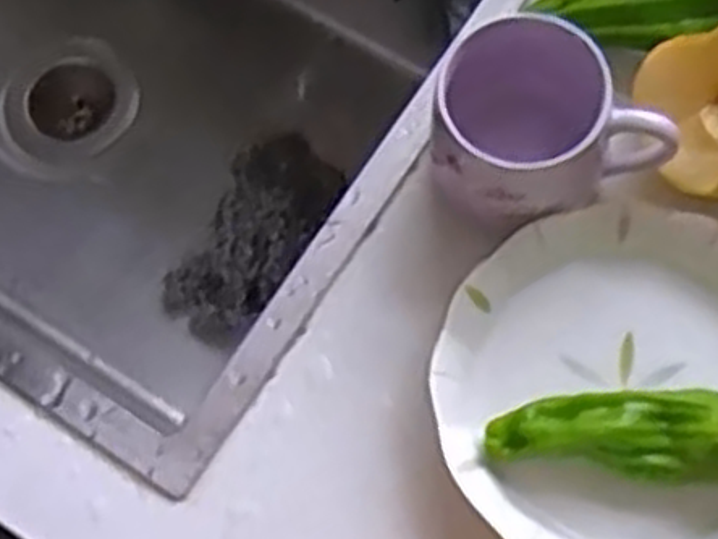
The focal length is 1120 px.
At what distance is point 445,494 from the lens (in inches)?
22.19

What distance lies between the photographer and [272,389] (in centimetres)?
60.0

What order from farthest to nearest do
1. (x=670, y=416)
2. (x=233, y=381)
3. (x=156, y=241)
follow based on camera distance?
1. (x=156, y=241)
2. (x=233, y=381)
3. (x=670, y=416)

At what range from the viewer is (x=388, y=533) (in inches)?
22.30

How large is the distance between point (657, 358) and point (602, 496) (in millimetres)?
77

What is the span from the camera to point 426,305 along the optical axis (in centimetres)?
60.0

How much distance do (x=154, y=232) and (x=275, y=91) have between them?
37.9cm

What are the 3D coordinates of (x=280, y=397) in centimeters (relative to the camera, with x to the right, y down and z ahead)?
(-4.1, 6.7, 59.8)

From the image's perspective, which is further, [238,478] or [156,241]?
[156,241]

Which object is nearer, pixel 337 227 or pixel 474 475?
pixel 474 475

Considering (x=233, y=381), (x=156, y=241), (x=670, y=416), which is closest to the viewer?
(x=670, y=416)

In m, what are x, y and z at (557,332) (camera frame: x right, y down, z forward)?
(0.104, 0.033, 0.587)

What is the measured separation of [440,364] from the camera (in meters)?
0.563

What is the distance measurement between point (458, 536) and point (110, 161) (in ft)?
1.506

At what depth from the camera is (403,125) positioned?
0.628 metres

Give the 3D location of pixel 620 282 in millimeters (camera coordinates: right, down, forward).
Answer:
(139, 7, 592)

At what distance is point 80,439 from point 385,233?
19.4 cm

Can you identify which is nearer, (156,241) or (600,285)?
(600,285)

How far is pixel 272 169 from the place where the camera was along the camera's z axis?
0.811 metres

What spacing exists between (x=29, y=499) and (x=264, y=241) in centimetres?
26.1

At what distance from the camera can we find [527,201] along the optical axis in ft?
1.889

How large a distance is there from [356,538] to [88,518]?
0.455 feet

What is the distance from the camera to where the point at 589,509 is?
0.557 meters
